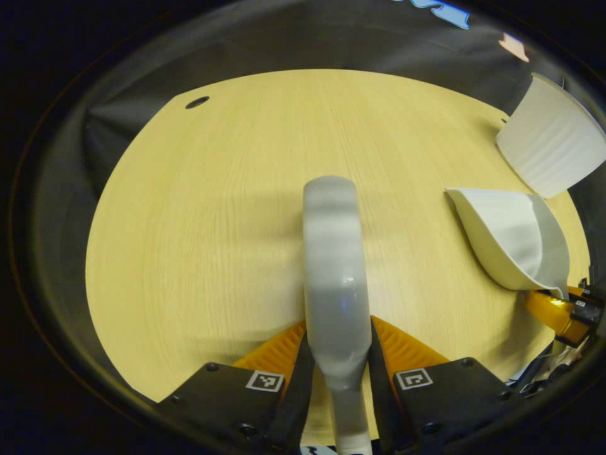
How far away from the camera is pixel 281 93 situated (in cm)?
29.9

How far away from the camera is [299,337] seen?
11.1 centimetres

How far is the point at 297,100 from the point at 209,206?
0.246m

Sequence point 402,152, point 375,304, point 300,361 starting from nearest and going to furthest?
1. point 300,361
2. point 375,304
3. point 402,152

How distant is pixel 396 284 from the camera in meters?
0.158

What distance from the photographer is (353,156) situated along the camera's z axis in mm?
218

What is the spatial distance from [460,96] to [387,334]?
65.8 cm

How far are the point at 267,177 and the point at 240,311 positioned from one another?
0.152 meters

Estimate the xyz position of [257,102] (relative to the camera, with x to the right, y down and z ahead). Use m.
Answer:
(-0.093, -0.250, 0.289)

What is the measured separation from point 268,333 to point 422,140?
330mm

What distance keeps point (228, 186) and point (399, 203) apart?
186 mm

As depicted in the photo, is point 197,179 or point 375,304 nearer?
point 375,304

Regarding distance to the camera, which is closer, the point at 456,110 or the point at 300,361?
the point at 300,361

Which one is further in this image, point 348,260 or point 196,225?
point 196,225

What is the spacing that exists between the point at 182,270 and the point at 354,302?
0.170 meters

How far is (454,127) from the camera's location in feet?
0.829

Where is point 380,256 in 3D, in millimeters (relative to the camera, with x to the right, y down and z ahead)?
(69, 30, 170)

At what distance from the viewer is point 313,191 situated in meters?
0.130

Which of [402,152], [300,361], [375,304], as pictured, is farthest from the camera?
[402,152]

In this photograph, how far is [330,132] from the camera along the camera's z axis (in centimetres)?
23.8

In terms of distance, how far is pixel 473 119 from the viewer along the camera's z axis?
271mm

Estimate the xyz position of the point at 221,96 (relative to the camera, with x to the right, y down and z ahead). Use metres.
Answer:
(-0.187, -0.306, 0.314)

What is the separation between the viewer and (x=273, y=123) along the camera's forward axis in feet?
0.831
